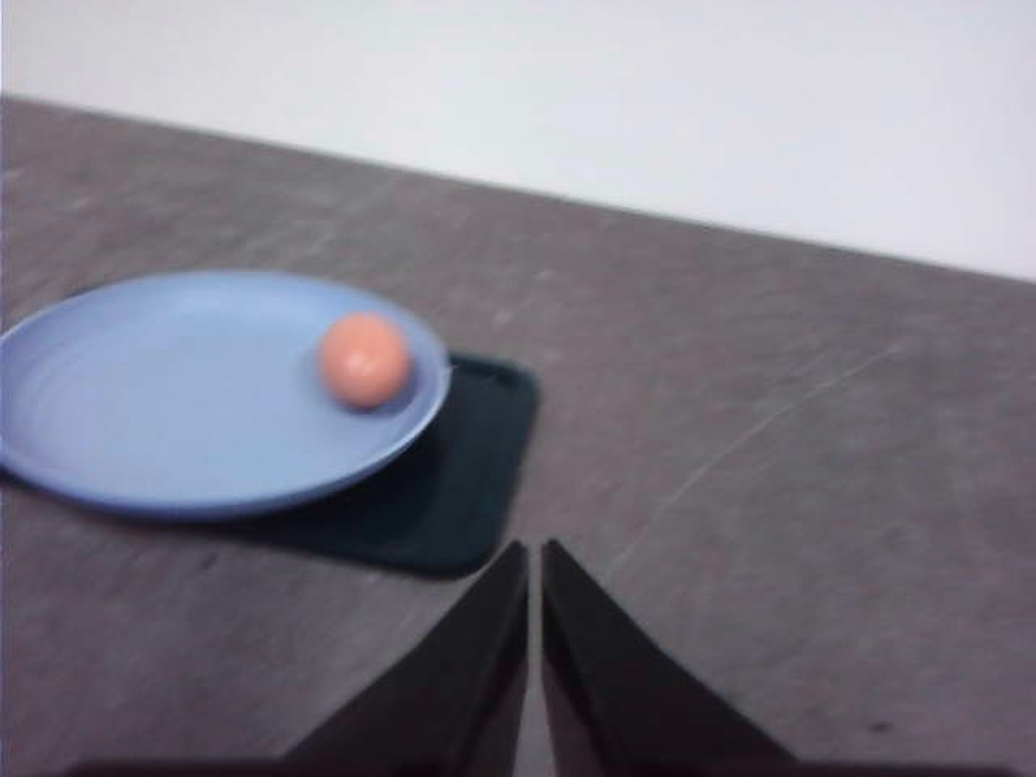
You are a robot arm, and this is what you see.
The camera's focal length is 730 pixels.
What does the egg measure across?
Answer: Roughly 41mm
What's the distance from my viewpoint to the blue plate?
Answer: Roughly 349mm
